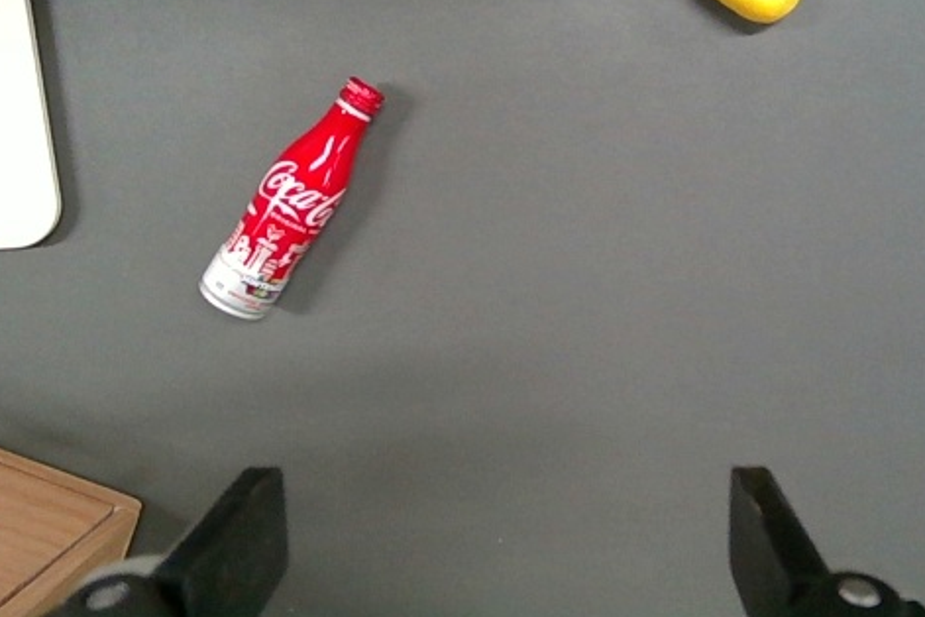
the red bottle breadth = 53 mm
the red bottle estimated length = 193 mm
